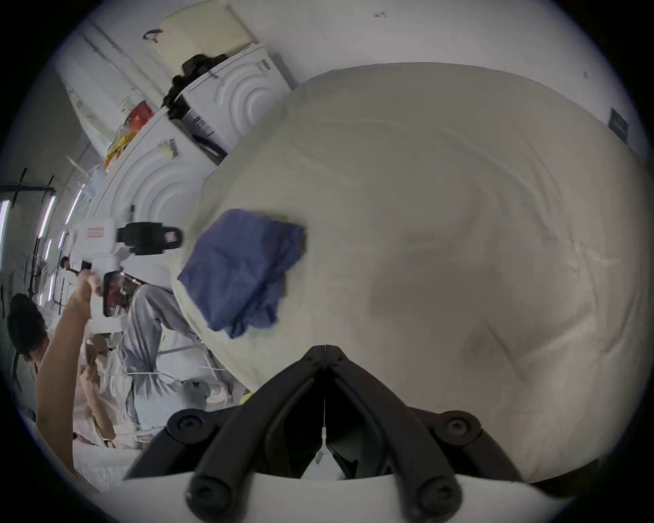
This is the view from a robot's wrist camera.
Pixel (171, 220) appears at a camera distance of 579 mm.
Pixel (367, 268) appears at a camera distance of 199 mm.
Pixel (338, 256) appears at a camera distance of 219 mm.
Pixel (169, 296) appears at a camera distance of 596 mm.
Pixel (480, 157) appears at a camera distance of 182 mm.
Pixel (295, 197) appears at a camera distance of 290 mm.
